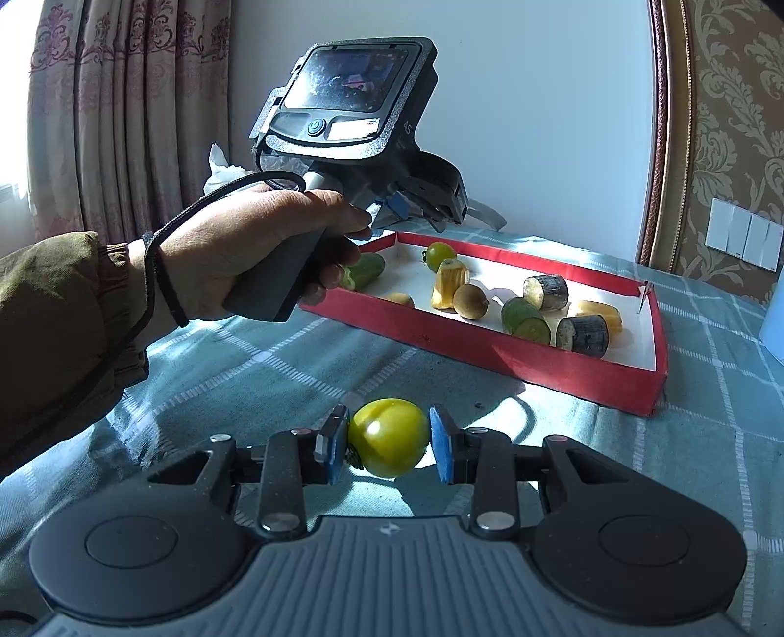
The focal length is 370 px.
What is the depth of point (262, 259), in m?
0.186
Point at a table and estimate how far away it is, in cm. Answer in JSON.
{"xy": [686, 441], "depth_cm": 17.4}
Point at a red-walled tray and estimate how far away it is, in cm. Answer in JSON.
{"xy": [578, 373], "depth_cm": 21.2}
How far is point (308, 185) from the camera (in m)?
0.199
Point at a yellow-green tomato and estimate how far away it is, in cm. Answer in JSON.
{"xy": [388, 437], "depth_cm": 11.6}
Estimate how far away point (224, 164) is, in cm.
56.1
